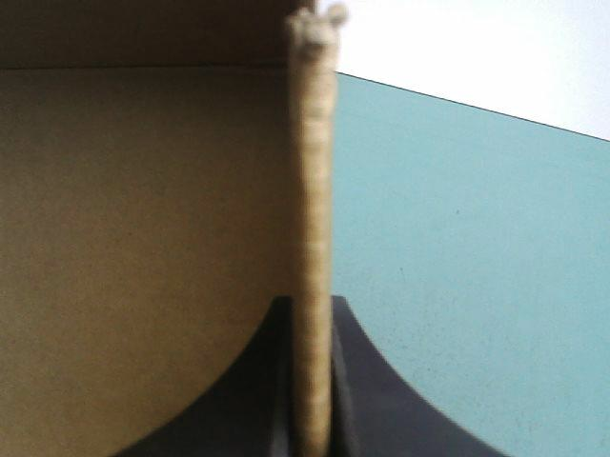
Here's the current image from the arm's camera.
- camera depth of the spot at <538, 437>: 15.1 in.
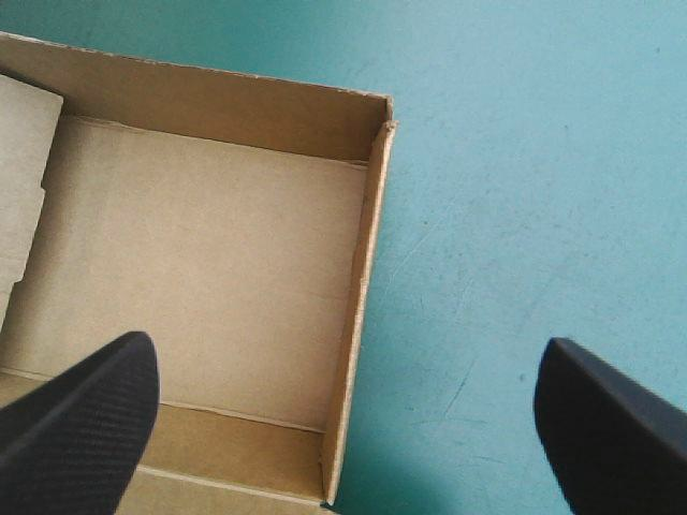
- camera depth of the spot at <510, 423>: 13.1 in.
